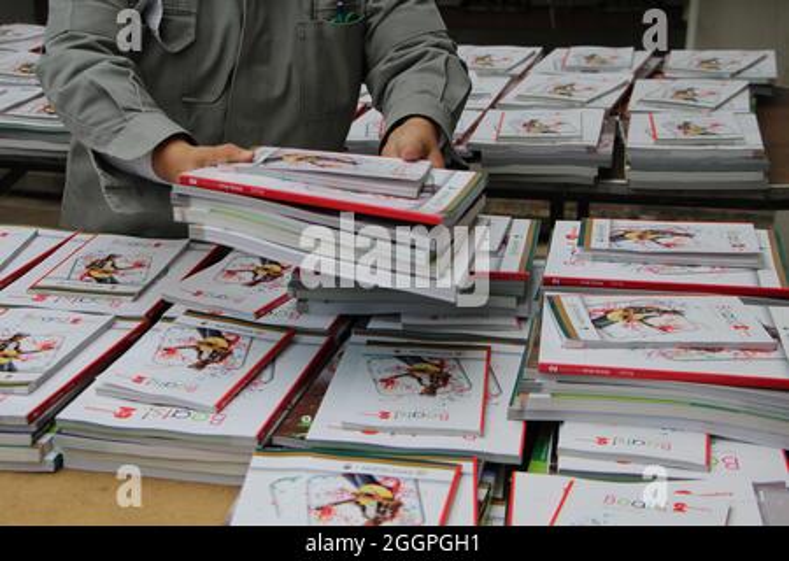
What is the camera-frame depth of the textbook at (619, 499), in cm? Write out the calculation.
Edge pixels: (509, 497), (757, 499)
True size parallel to the image plane ≈ 24.5 cm
Apparent size = √((757 − 509)² + (499 − 497)²) = 248 px
Focal length ≈ 990 px
Distance = focal length × true size / apparent size = 990 × 24.5 / 248 = 97.8 cm
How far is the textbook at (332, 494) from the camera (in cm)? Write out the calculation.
Edge pixels: (241, 487), (457, 489)
True size parallel to the image plane ≈ 21.7 cm
Apparent size = √((457 − 241)² + (489 − 487)²) = 216 px
Distance = focal length × true size / apparent size = 990 × 21.7 / 216 = 99.5 cm
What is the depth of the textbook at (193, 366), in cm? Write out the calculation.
Edge pixels: (96, 387), (290, 335)
True size parallel to the image plane ≈ 24.5 cm
Apparent size = √((290 − 96)² + (387 − 335)²) = 201 px
Distance = focal length × true size / apparent size = 990 × 24.5 / 201 = 120.7 cm
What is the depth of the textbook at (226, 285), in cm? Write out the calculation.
Edge pixels: (172, 281), (287, 299)
True size parallel to the image plane ≈ 16.7 cm
Apparent size = √((287 − 172)² + (299 − 281)²) = 116 px
Distance = focal length × true size / apparent size = 990 × 16.7 / 116 = 142.5 cm
